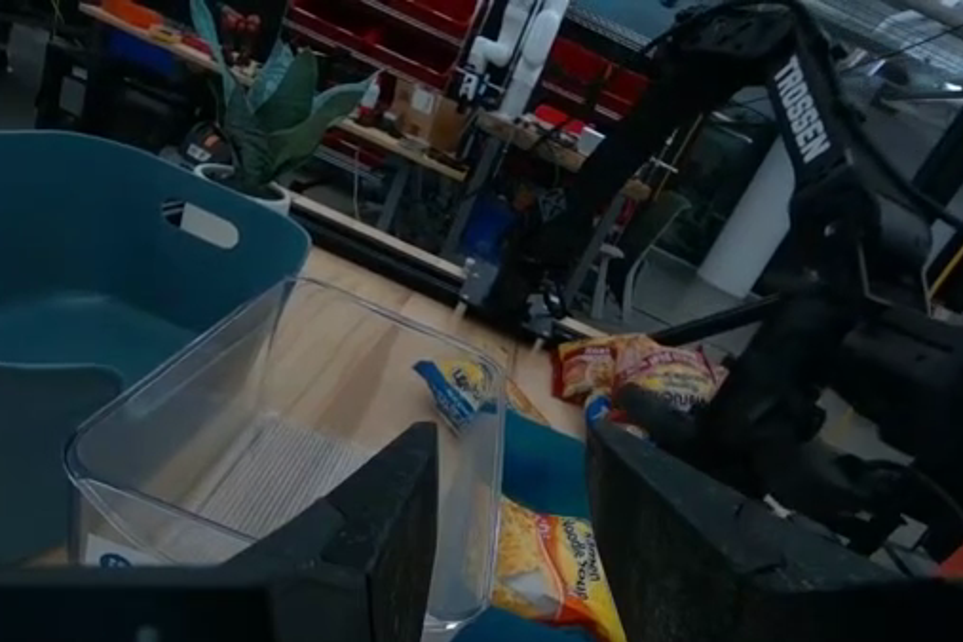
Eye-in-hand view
how far r the fingers from the large teal bin at (35, 287)
[centimeters]
44.5 centimetres, roughly.

